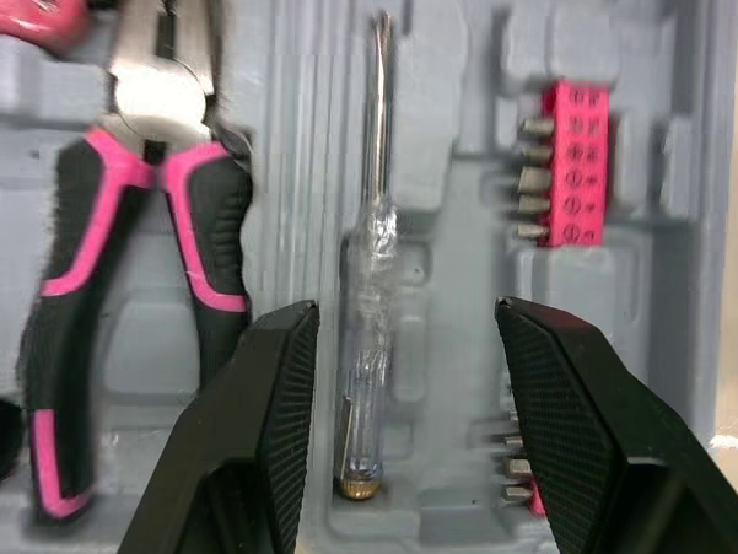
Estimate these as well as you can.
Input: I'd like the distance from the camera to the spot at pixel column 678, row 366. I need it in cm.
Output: That's 14.1 cm.
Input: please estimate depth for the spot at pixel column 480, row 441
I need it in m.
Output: It's about 0.142 m away.
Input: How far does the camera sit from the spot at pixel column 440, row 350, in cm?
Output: That's 13.9 cm.
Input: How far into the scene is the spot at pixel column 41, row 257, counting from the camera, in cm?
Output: 12.9 cm from the camera.
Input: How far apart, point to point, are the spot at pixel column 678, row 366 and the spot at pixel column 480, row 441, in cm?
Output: ~6.3 cm
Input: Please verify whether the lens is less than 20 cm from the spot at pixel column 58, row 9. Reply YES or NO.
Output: YES.
